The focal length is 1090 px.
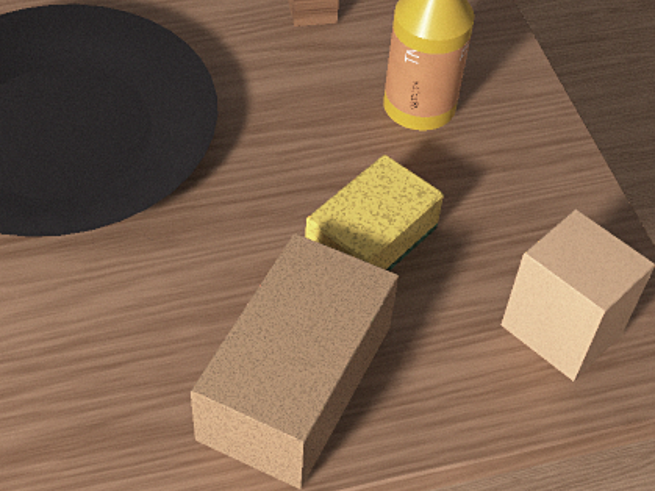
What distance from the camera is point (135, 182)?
0.837m

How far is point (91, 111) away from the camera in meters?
0.888

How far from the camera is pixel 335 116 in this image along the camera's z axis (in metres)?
0.903

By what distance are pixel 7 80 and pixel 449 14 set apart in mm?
366

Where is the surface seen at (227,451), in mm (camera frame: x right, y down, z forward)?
(-65, 133, 700)

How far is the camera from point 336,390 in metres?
0.677

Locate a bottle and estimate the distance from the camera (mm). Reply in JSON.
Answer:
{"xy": [429, 47], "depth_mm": 831}

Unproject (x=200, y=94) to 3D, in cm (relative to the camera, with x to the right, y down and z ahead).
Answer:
(-10.1, -12.0, 88.2)

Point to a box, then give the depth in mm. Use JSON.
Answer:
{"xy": [576, 293], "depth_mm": 699}

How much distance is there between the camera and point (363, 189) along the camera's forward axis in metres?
0.801

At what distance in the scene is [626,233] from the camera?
33.05 inches

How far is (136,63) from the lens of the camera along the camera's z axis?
91.7 centimetres

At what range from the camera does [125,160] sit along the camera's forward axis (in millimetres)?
857

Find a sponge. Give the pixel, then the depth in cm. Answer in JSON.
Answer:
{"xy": [379, 215], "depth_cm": 78.7}
